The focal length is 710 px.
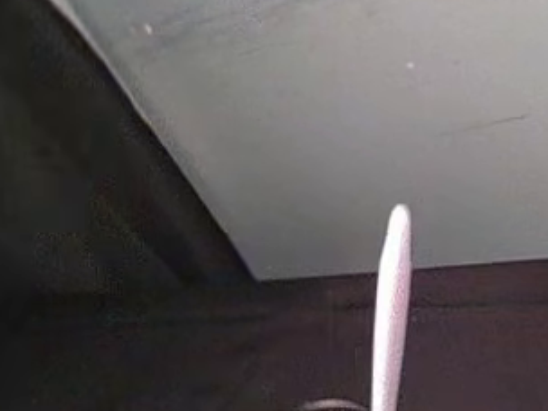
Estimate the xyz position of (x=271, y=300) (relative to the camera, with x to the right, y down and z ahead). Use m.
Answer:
(-0.001, 0.076, 0.579)

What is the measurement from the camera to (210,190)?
1.063 metres

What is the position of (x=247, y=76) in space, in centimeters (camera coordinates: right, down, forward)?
(-3.0, -15.9, 89.0)

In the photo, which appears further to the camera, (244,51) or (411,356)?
(244,51)

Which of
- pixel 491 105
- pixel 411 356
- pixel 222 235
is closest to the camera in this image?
pixel 411 356

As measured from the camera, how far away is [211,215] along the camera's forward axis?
1078mm

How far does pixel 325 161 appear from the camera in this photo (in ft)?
2.992

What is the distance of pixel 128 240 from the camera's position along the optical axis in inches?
41.89

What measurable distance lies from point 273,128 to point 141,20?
0.211m

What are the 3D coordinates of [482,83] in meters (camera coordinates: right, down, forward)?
(0.221, -0.130, 0.732)

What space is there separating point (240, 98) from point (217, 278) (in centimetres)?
30.1

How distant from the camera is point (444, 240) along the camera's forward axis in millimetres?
898

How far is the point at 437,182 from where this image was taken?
84.6 cm

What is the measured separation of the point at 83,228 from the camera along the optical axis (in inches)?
40.58

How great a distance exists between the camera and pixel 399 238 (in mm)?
215

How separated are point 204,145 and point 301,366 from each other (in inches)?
22.11

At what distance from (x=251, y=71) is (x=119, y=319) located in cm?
34.9

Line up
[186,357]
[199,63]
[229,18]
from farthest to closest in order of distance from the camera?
[199,63] → [229,18] → [186,357]

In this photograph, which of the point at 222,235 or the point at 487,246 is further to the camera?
the point at 222,235

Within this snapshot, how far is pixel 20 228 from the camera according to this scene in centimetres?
99.5

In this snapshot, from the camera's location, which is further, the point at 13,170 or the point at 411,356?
the point at 13,170

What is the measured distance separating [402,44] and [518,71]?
12.7 centimetres

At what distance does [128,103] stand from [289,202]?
0.253 m
